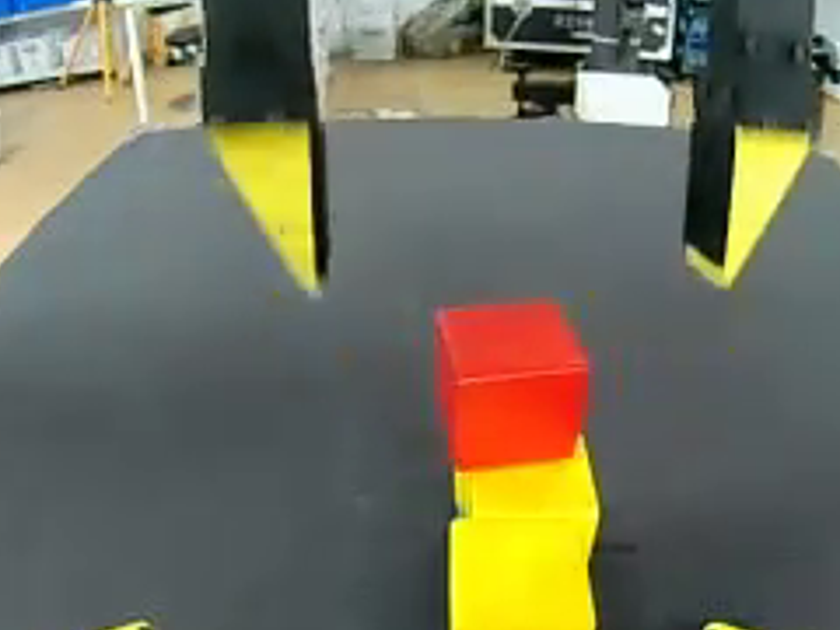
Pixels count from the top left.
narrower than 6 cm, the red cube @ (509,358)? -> Yes
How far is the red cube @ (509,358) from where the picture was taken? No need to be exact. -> ~17 cm
